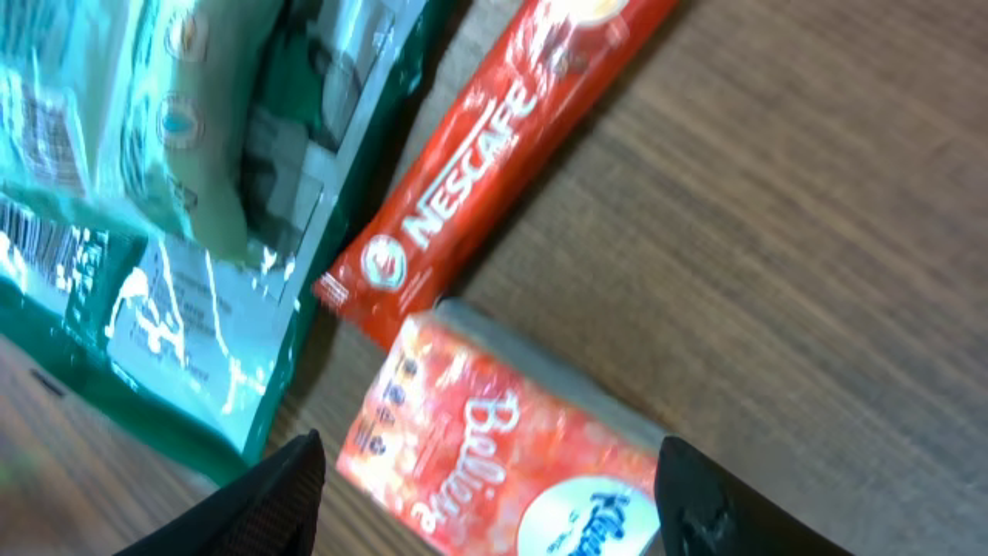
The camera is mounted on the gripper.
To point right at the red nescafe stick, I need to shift 0.001m right and 0.047m up.
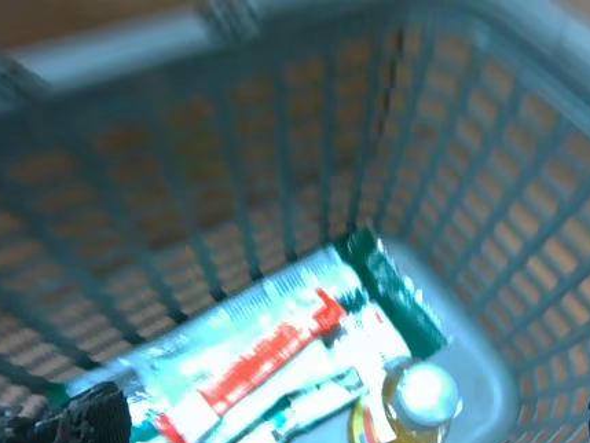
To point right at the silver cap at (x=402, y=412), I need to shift 0.020m right and 0.096m down.
